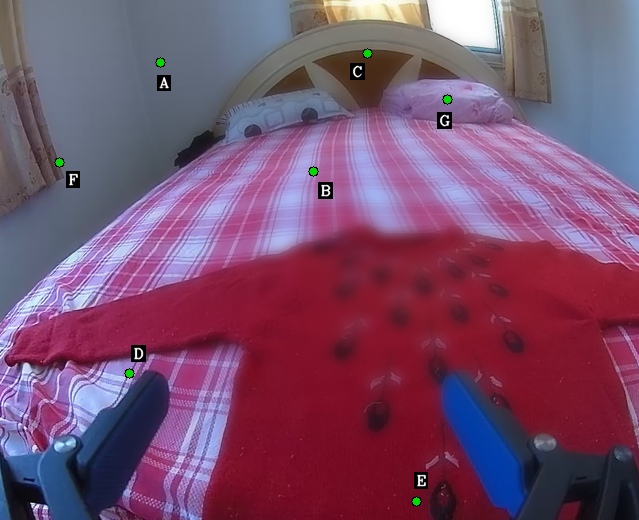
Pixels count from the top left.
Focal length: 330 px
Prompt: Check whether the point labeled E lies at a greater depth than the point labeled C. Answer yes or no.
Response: No.

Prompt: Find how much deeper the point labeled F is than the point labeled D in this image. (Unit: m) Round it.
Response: Roughly 0.8 meters.

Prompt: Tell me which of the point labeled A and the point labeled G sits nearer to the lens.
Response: The point labeled G.

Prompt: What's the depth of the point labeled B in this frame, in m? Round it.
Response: Roughly 0.8 meters.

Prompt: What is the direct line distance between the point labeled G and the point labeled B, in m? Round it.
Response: Roughly 0.9 meters.

